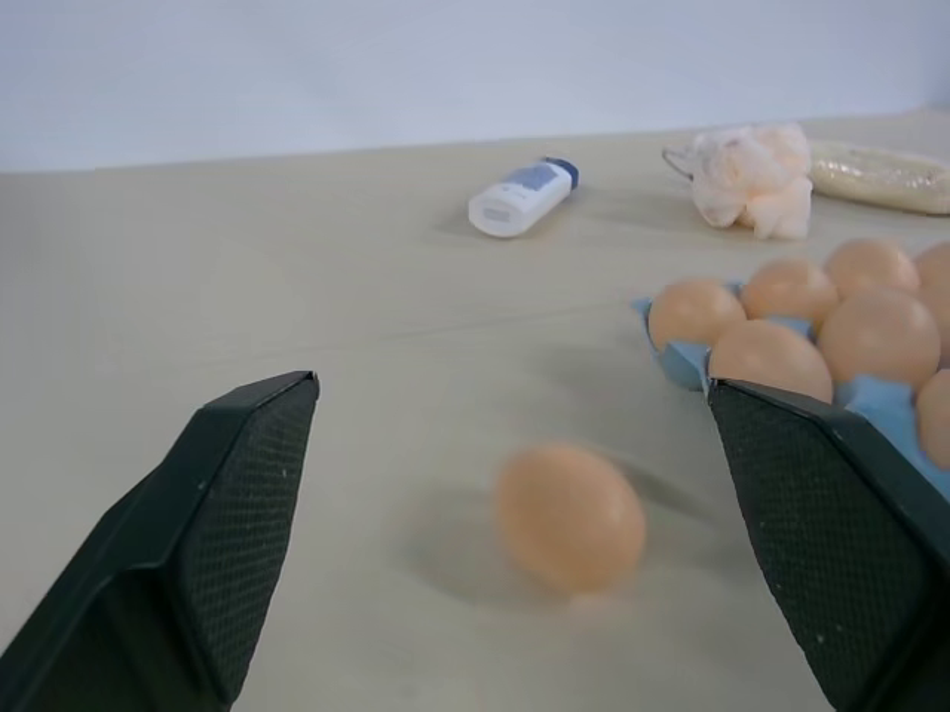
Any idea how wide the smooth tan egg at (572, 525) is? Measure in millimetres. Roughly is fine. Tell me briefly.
Maybe 37 millimeters.
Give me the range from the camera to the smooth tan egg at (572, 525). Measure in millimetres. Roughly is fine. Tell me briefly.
Maybe 154 millimeters.
